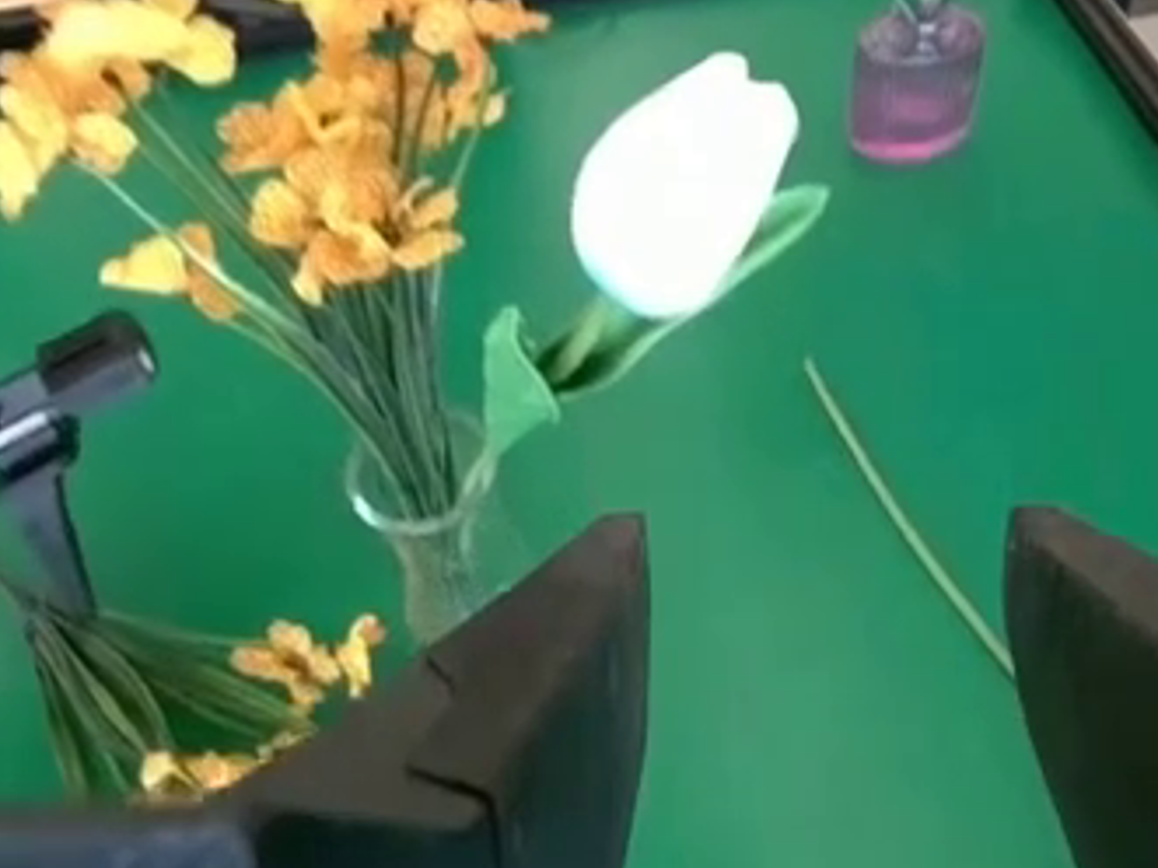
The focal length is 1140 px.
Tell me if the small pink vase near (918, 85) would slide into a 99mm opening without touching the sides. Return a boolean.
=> true
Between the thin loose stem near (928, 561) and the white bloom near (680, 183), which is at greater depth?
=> thin loose stem
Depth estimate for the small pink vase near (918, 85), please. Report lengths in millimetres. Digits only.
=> 576
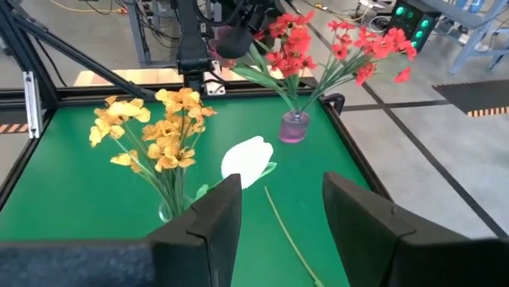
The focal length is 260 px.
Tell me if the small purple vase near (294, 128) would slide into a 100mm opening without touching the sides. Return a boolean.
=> true
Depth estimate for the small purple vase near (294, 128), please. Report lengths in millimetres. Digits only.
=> 601
